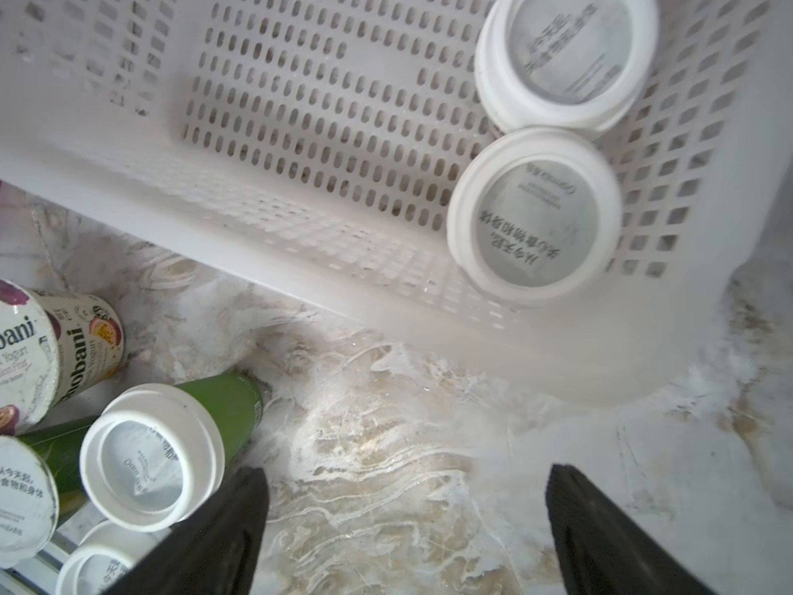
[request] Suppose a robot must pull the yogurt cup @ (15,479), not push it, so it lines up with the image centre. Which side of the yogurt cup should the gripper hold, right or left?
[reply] right
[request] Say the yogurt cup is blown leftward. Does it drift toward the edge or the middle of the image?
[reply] the edge
